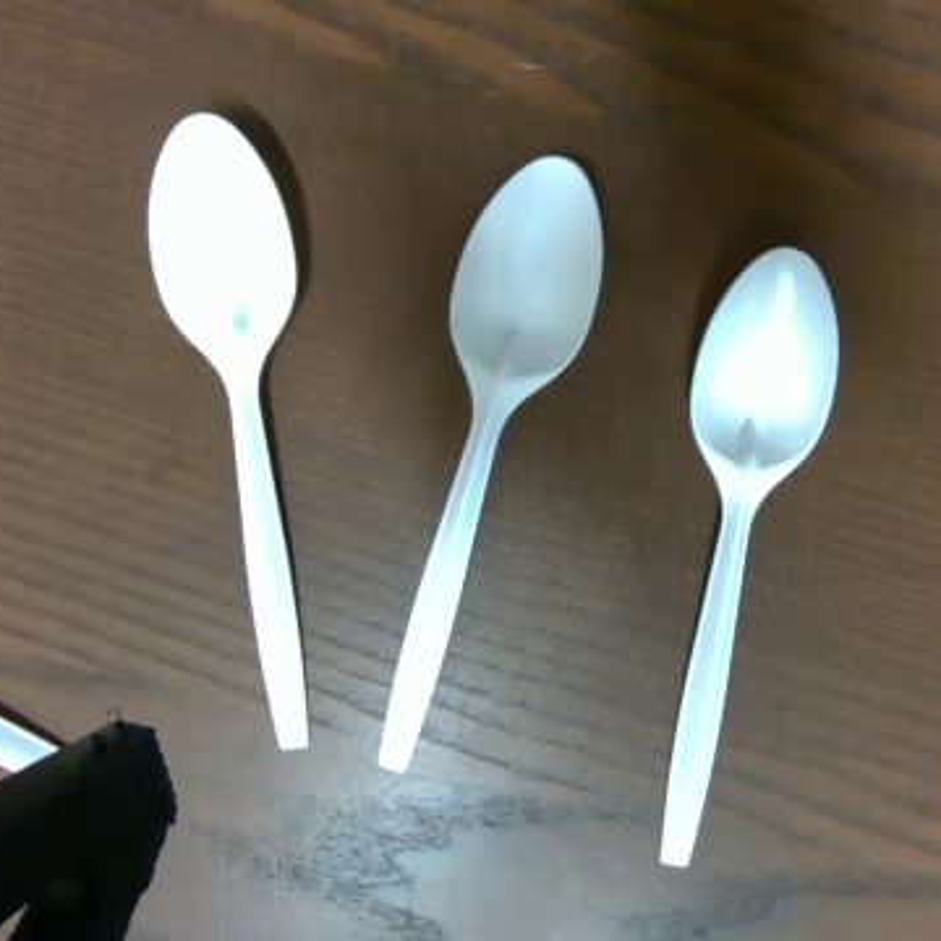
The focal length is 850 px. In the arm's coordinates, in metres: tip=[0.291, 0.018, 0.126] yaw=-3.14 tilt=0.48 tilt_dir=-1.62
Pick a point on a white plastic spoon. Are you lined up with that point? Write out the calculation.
White plastic spoon: pixel (218, 223)
Going straight down, the gripper lands at: (534, 604)
Error right in the image: about -0.084 m
Error up in the image: about 0.100 m
Image right, in the arm's axes = (cos(yaw), sin(yaw)) = (cos(-3.14), sin(-3.14)) = (-1.000, -0.002)
Image up, in the arm's axes = (-sin(yaw), cos(yaw)) = (0.002, -1.000)
Move = error right * image right + error up * image up = -0.084 * (-1.000, -0.002) + 0.100 * (0.002, -1.000) = (0.084, -0.100) m
New position = tip + move = (0.291, 0.018) + (0.084, -0.100) = (0.375, -0.082) m
Length of the move = sqrt(0.084^2 + (-0.100)^2) = 0.131 m
Lined up (within 0.02 m)? 0.131 >= 0.02, so no
